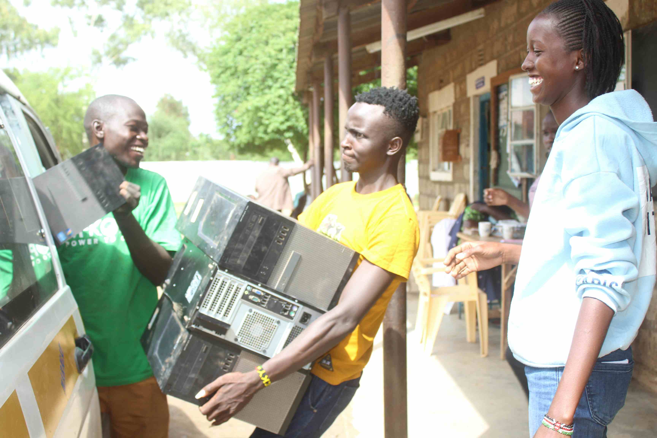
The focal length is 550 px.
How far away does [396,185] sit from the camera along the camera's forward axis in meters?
1.96

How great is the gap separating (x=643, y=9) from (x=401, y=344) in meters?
2.97

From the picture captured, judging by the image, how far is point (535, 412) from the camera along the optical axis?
4.45 feet

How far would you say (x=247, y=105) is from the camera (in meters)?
17.8

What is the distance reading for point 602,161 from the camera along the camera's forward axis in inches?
46.2

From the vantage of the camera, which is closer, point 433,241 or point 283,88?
point 433,241

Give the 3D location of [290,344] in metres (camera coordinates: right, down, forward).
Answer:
(-0.12, 0.39, 1.70)

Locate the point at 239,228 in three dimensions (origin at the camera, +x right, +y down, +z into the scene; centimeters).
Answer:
(-27, 3, 167)

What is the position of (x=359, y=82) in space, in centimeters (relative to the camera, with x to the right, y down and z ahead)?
(60, -261, 1047)

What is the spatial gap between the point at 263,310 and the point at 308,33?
16.2 ft

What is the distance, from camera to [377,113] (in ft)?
6.45

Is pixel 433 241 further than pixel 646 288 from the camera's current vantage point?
Yes

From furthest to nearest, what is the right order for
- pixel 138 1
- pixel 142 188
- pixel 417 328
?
1. pixel 138 1
2. pixel 417 328
3. pixel 142 188

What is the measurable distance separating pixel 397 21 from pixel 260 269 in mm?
1491

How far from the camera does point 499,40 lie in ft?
21.0

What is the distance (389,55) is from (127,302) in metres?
1.61

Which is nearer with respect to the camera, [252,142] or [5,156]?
[5,156]

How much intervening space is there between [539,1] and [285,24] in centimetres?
1466

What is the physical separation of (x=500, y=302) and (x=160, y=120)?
48.3 metres

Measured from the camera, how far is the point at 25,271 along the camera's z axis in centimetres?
161

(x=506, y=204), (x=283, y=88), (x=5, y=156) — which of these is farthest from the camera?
(x=283, y=88)

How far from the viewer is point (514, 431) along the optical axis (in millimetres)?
3408

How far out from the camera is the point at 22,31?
34.6 metres
